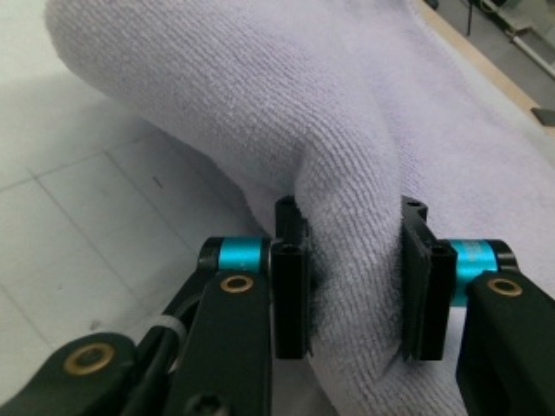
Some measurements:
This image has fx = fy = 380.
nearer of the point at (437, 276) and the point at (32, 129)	the point at (437, 276)
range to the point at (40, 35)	5.3 inches
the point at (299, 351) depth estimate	3.1 inches
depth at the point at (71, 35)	3.1 inches
